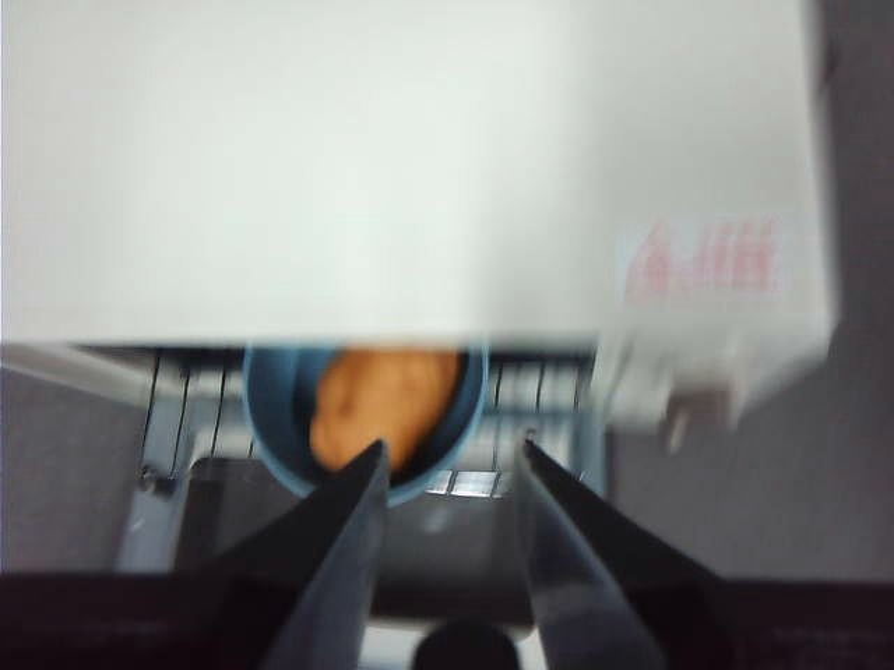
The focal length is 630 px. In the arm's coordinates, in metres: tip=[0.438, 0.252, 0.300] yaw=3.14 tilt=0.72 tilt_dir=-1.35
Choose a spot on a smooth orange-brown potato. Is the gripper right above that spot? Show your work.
Smooth orange-brown potato: at (377, 394)
Where the gripper would land: (499, 486)
Error right in the image ≈ -0.062 m
Error up in the image ≈ 0.046 m
Image right, in the arm's axes = (cos(yaw), sin(yaw)) = (cos(3.14), sin(3.14)) = (-1.000, 0.002)
Image up, in the arm's axes = (-sin(yaw), cos(yaw)) = (-0.002, -1.000)
Move = error right * image right + error up * image up = -0.062 * (-1.000, 0.002) + 0.046 * (-0.002, -1.000) = (0.062, -0.046) m
New position = tip + move = (0.438, 0.252) + (0.062, -0.046) = (0.500, 0.206) m
Distance to move = sqrt(0.062^2 + (-0.046)^2) = 0.077 m
Lined up (within 0.02 m)? 0.077 >= 0.02, so no
